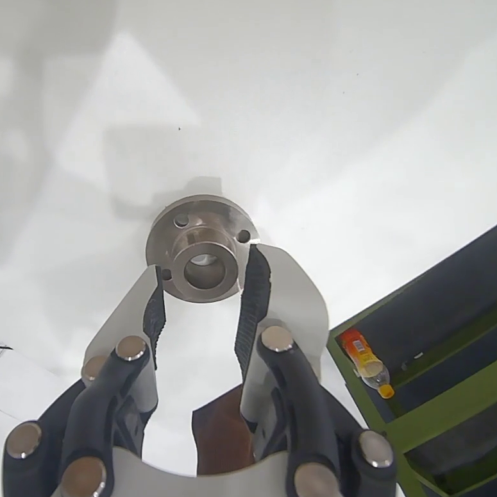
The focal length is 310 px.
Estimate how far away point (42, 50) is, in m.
0.11
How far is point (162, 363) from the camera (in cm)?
20.4
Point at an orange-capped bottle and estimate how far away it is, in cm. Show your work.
Location: (366, 357)
Edge pixels: (344, 333), (390, 397)
Apparent size = sqrt((390 - 344)^2 + (397 - 333)^2) = 79 px
Physical size: about 20.7 cm
Distance from the camera = focal length * physical size / apparent size = 310 * 20.7 / 79 = 81.2 cm
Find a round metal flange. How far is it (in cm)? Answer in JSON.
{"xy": [199, 259], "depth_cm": 13.9}
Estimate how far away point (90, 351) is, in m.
0.09
